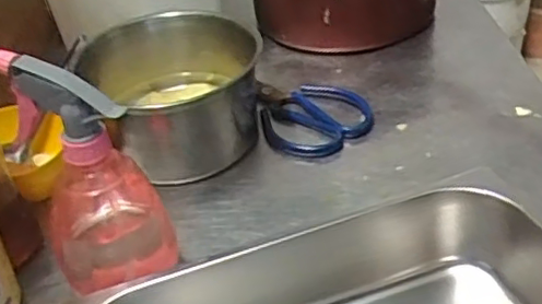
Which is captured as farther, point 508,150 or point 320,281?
point 508,150

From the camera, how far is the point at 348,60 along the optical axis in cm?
75.8

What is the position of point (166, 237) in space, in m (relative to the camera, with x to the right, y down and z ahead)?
(-0.082, 0.067, 0.536)

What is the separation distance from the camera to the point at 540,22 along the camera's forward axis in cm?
203.8

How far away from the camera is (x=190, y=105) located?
56.4 cm

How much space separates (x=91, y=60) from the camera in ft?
2.196

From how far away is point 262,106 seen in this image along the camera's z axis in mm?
708

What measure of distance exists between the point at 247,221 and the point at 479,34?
1.198ft

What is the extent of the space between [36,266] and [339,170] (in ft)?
0.891

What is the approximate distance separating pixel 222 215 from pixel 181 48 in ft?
0.704

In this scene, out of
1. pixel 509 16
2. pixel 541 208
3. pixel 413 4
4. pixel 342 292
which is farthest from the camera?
pixel 509 16

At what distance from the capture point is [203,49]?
0.710m

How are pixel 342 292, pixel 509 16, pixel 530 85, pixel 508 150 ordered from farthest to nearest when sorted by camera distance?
pixel 509 16 > pixel 530 85 > pixel 508 150 > pixel 342 292

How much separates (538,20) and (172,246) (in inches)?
70.36

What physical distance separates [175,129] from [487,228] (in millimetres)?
261

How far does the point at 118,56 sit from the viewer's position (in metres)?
0.691

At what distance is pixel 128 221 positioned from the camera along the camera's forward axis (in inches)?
19.99

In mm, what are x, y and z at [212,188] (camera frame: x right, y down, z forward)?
(-52, 33, 611)

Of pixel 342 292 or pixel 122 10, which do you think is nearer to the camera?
pixel 342 292

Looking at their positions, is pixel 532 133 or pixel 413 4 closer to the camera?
pixel 532 133

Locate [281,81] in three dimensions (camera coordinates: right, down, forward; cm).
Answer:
(1.1, -7.8, 75.9)

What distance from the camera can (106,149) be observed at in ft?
1.513

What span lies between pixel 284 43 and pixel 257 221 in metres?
0.294
